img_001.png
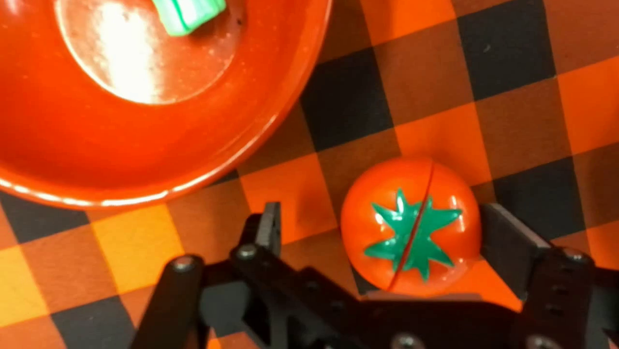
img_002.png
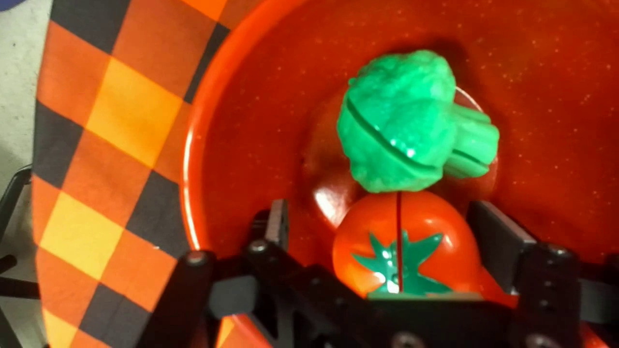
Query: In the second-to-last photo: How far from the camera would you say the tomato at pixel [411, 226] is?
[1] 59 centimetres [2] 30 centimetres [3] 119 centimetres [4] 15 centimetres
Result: 4
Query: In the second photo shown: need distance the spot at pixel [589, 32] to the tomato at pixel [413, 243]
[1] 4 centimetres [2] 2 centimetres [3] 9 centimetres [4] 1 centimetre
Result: 3
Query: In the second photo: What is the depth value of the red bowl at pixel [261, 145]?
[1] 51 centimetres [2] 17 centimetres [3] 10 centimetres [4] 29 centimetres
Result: 2
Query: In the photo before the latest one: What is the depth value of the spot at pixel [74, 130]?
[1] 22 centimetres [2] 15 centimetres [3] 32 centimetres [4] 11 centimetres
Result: 2
